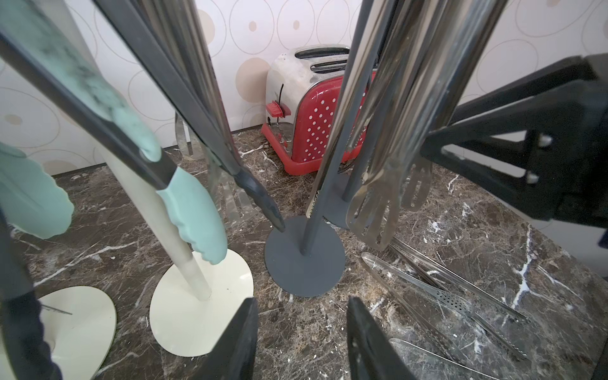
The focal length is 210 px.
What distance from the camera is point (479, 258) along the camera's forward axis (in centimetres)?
40.0

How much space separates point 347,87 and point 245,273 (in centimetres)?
28.8

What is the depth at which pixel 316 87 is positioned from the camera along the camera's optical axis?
365 millimetres

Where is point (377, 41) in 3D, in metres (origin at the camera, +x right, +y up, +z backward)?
(0.049, 0.089, -0.136)

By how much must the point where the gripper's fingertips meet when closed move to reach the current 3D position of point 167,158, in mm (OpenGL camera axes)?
(-70, 65, -15)

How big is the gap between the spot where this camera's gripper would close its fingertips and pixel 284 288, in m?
0.249

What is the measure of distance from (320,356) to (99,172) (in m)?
0.522

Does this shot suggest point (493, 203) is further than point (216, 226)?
Yes

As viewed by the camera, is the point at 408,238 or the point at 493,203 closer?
the point at 408,238

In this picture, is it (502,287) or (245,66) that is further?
(245,66)

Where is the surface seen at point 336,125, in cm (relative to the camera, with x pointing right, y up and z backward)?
(3.0, 5.0, -18.0)

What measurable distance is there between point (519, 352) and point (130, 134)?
49.9cm

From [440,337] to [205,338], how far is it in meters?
0.330

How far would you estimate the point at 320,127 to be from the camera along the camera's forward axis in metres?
0.410

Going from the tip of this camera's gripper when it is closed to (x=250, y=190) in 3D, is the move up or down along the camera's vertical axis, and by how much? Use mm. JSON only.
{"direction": "up", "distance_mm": 50}

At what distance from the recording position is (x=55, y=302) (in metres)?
0.284

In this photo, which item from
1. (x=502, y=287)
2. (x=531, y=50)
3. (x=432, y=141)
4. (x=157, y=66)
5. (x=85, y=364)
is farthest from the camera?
(x=531, y=50)

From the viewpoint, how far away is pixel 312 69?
386 millimetres

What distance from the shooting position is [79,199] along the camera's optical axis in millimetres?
390

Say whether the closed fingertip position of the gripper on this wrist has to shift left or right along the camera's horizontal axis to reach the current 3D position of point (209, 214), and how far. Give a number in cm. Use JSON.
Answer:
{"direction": "left", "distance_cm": 6.0}

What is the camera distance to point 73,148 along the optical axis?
434 mm

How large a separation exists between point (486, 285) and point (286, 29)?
0.642 m

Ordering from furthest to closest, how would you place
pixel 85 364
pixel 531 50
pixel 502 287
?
1. pixel 531 50
2. pixel 502 287
3. pixel 85 364

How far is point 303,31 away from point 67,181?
59.2 centimetres

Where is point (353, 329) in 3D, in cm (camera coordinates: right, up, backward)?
(2.0, -5.1, -8.2)

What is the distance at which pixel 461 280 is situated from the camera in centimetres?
36.5

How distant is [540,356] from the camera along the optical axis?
30.9 centimetres
